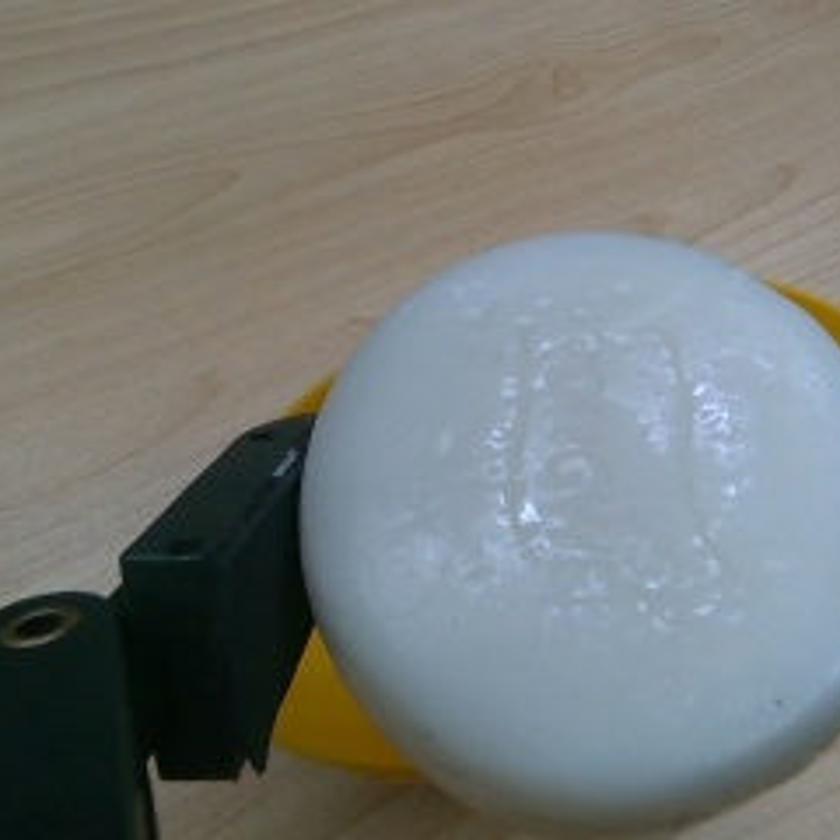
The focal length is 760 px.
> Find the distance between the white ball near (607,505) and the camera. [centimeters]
7.1
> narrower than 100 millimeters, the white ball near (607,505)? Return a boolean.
True
